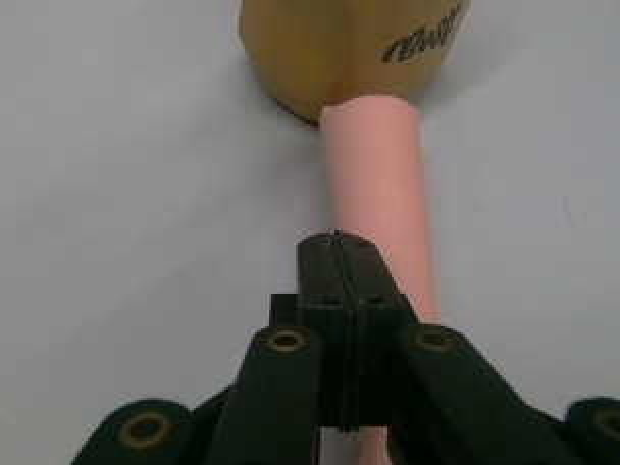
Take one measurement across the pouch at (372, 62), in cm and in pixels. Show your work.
Actual size ≈ 7.1 cm
Edge pixels: (251, 62), (441, 62)
Size in the image = 441 - 251 = 190 px
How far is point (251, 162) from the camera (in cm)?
16.4
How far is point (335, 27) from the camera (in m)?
0.14
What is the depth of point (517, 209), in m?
0.16
